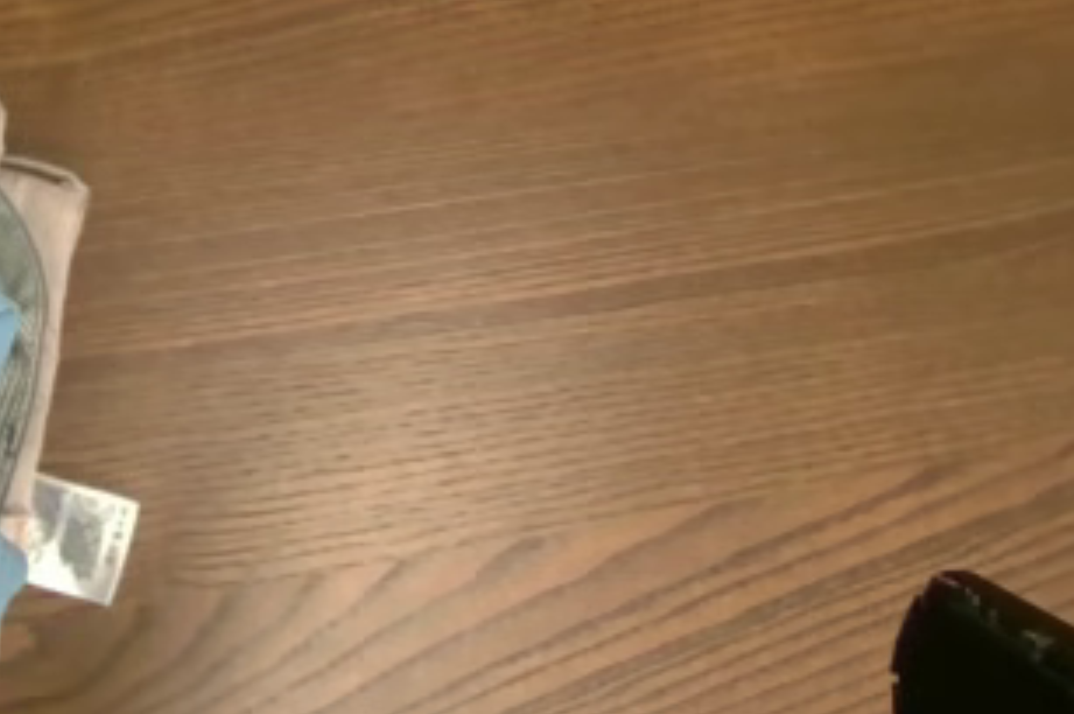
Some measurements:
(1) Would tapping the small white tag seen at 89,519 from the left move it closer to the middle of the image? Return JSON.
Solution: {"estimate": "yes"}
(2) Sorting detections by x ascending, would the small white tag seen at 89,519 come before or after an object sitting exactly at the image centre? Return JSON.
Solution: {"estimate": "before"}
